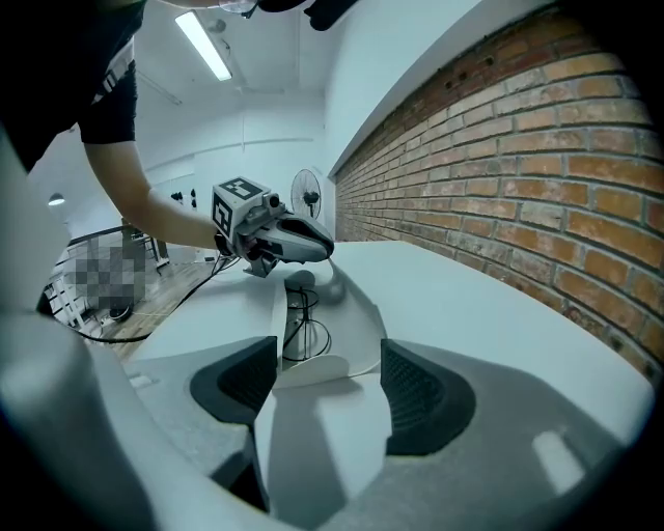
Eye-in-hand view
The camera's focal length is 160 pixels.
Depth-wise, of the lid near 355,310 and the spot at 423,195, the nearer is the lid near 355,310.
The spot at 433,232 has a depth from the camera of 627 millimeters.
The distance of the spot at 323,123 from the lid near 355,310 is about 3199 millimeters.
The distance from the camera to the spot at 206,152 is 2234 millimeters.
